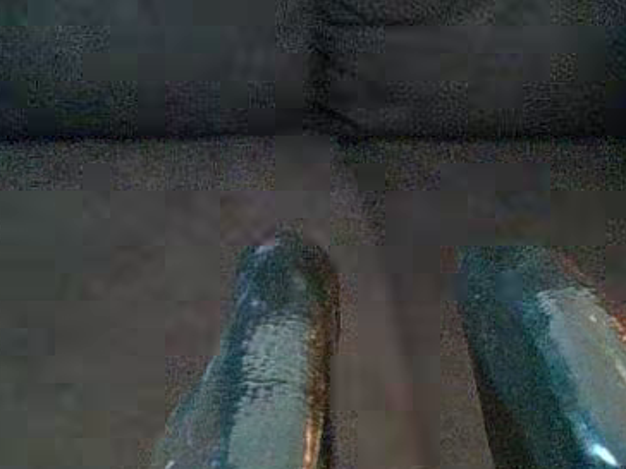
If you measured from the camera, would pixel x=159, y=93 or pixel x=92, y=320 be closer?
Answer:
Pixel x=92, y=320.
If you measured from the camera, would pixel x=45, y=449 or pixel x=258, y=54 be closer?
Answer:
Pixel x=45, y=449.
how about pixel x=377, y=236, is it farther than 1000 mm from the camera
Answer:
No.
Depth of pixel x=344, y=35 from the viewer? Measure in mm.
Answer:
519 mm.
